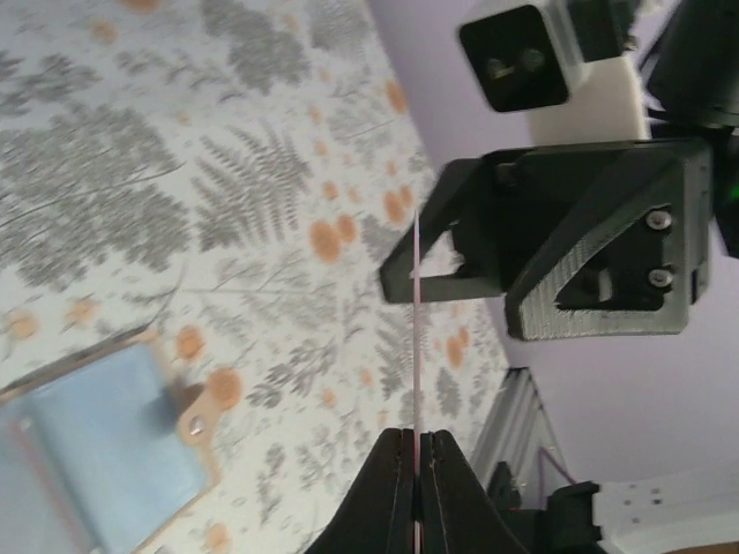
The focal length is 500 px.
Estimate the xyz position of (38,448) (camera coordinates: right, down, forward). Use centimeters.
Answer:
(-15.0, 7.8, 23.9)

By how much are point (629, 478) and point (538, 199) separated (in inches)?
31.26

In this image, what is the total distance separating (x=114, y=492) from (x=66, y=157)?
0.602ft

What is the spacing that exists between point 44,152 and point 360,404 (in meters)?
0.301

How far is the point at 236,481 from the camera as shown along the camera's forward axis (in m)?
0.331

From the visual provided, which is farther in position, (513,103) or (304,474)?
(304,474)

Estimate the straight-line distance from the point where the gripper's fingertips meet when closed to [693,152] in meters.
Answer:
0.136

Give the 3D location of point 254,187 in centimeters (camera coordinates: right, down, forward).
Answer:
(-9.1, -7.1, 40.8)

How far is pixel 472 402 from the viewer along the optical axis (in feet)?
2.087

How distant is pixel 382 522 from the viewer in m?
0.061

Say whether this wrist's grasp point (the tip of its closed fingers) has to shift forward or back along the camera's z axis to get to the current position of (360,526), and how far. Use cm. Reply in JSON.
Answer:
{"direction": "back", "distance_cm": 3.5}

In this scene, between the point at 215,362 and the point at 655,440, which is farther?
the point at 655,440

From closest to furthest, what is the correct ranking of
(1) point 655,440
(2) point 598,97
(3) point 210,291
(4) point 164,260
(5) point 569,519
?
(2) point 598,97 < (4) point 164,260 < (3) point 210,291 < (5) point 569,519 < (1) point 655,440

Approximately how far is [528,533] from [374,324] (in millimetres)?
279

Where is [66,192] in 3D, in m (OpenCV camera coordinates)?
(-0.167, -0.047, 0.288)

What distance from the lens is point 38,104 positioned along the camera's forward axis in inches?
11.30

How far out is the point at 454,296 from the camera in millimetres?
208

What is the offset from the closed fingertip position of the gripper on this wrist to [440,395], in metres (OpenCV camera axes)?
(0.073, 0.102, 0.478)

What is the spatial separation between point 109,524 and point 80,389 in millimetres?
68

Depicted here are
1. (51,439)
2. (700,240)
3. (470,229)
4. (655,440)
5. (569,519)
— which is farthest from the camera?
(655,440)

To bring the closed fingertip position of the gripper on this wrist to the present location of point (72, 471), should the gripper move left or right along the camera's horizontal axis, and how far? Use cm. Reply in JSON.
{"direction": "left", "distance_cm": 15.1}

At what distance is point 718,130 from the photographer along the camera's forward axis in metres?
0.223

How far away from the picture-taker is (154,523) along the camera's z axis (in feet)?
0.900

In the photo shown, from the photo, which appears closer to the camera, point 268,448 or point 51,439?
point 51,439

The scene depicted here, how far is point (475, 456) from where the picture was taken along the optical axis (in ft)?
1.988

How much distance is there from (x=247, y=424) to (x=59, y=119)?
21.8 centimetres

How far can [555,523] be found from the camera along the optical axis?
498mm
